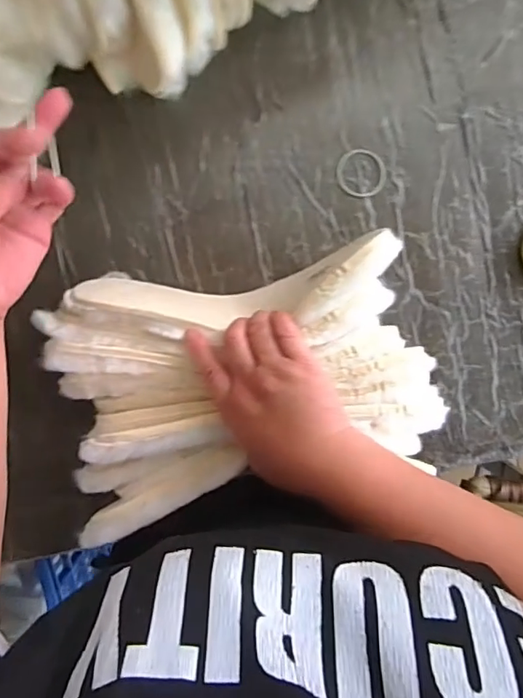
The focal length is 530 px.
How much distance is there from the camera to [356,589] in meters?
0.251

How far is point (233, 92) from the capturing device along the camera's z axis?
485 mm

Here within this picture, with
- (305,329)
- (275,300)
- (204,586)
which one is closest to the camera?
(204,586)

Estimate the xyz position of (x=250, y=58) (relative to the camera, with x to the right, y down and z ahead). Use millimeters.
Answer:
(-11, -256, 482)

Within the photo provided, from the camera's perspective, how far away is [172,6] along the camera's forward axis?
35.6 cm

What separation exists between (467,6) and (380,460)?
1.315ft

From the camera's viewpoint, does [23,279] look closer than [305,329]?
Yes

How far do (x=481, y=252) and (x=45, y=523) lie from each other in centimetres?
48.2

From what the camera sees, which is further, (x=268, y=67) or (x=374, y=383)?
(x=268, y=67)

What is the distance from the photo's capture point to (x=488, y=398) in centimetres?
50.7

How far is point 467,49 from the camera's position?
483mm

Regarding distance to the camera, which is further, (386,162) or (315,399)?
(386,162)

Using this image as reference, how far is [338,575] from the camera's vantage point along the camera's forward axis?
25.9 centimetres

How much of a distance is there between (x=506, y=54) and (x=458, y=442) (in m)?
0.346

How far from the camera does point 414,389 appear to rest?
0.422m

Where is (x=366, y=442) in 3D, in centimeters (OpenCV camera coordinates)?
(7.2, 6.5, 36.5)

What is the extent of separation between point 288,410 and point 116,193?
0.268 meters

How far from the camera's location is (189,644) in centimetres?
22.4

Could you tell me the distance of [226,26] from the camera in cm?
42.7

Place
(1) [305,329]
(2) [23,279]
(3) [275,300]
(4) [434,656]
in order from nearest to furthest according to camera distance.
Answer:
1. (4) [434,656]
2. (2) [23,279]
3. (1) [305,329]
4. (3) [275,300]

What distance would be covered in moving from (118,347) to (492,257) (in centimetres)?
34.6

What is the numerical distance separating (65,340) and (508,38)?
45.9 centimetres

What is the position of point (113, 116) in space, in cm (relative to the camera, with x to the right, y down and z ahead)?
(-13.4, -20.7, 48.0)
